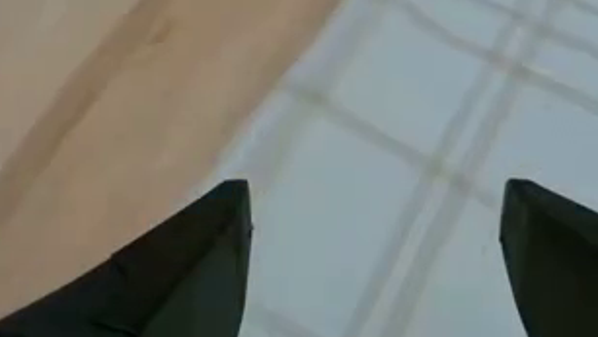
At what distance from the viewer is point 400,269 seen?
23.5 centimetres

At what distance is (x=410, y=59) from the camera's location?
0.28 meters

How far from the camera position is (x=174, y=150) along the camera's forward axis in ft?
0.83

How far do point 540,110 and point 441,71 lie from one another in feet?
0.15

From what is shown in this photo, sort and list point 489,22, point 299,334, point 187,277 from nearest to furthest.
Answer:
point 187,277 → point 299,334 → point 489,22

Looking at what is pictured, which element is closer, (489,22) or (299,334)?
(299,334)

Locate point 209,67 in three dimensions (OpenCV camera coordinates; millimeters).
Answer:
(-39, -44, 271)

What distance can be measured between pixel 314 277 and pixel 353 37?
0.360ft

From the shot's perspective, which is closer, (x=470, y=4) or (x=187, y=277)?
(x=187, y=277)

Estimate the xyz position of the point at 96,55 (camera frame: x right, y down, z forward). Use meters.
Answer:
(-0.089, -0.049, 0.272)

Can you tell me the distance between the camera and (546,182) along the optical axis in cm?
25.2

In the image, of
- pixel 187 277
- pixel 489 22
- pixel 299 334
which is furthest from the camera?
pixel 489 22

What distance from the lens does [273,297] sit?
230 mm

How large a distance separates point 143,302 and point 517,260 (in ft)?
0.20

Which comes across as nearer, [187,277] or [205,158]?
[187,277]

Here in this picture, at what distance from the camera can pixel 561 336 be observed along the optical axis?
0.282 feet

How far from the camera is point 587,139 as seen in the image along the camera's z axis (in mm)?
261

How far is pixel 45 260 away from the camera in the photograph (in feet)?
0.76

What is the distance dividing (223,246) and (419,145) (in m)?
0.18

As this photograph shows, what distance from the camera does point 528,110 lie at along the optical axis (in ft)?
0.87

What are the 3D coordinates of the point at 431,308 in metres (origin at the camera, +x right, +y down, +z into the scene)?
(0.047, 0.049, 0.230)

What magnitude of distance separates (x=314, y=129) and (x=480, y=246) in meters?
0.08

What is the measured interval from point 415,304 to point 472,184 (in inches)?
2.12
